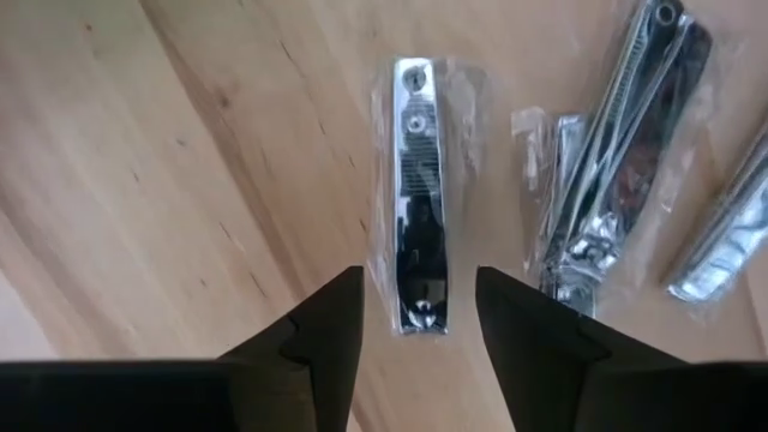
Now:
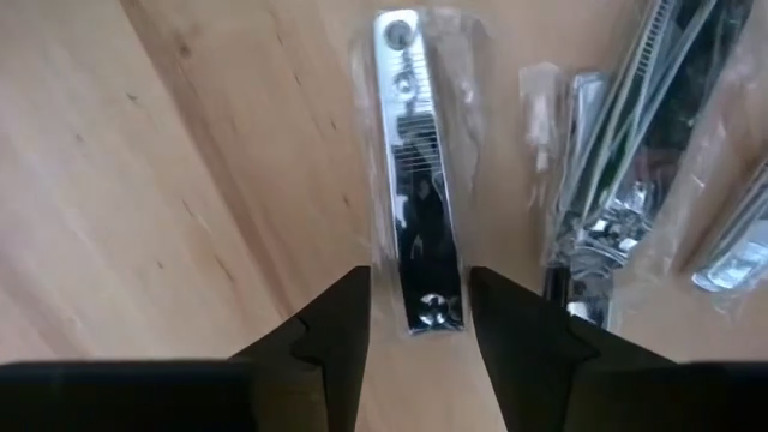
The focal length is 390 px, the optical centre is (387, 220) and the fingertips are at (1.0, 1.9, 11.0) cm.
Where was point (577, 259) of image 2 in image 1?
[563, 276]
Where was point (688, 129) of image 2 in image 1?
[654, 163]
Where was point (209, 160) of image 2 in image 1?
[245, 193]
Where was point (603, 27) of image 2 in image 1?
[581, 76]
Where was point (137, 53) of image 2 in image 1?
[185, 106]
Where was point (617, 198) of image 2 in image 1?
[593, 225]
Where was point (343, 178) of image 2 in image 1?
[360, 206]
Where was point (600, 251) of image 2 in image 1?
[581, 270]
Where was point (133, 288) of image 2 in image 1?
[180, 303]
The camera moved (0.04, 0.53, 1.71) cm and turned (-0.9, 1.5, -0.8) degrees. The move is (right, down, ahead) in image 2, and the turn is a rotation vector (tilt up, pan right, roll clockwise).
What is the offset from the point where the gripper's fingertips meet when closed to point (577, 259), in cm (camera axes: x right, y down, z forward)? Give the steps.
In image 1: (563, 276)
Lens distortion: small
Without the rotation = (563, 276) rotated by (0.9, -1.5, 0.8) degrees = (550, 272)
Parallax in x = 550 - 577 = -27 px
Pixels from centre = 550 - 387 = 163 px
Depth = (focal length * move right - pixels from centre * move ahead) / parallax = (390 * 0.04 - 163 * 1.71) / (-27) = (15.6 - 278.73) / (-27) = -263.13 / (-27) = 9.7 cm
Right of the camera = (x - centre x) * depth / focal length = (577 - 387) * 9.7 / 390 = 4.7 cm
Down from the camera = (y - centre y) * depth / focal length = (259 - 220) * 9.7 / 390 = 1.0 cm
Offset = (right, down, depth) - fingertips = (4.7, 1.0, 9.7) - (1.0, 1.9, 11.0) = (3.7, -0.9, -1.3) cm
Is that point where the fingertips would close? maybe
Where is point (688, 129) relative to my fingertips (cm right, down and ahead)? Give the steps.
In image 1: (654, 163)
Lens distortion: small
Without the rotation = (654, 163) rotated by (0.9, -1.5, 0.8) degrees = (641, 161)
Parallax in x = 641 - 688 = -47 px
Pixels from centre = 641 - 387 = 254 px
Depth = (focal length * move right - pixels from centre * move ahead) / parallax = (390 * 0.04 - 254 * 1.71) / (-47) = (15.6 - 434.34) / (-47) = -418.74 / (-47) = 8.9 cm
Right of the camera = (x - centre x) * depth / focal length = (688 - 387) * 8.9 / 390 = 6.9 cm
Down from the camera = (y - centre y) * depth / focal length = (129 - 220) * 8.9 / 390 = -2.1 cm
Offset = (right, down, depth) - fingertips = (6.9, -2.1, 8.9) - (1.0, 1.9, 11.0) = (5.9, -4.0, -2.1) cm
Is that point where the fingertips would close? no
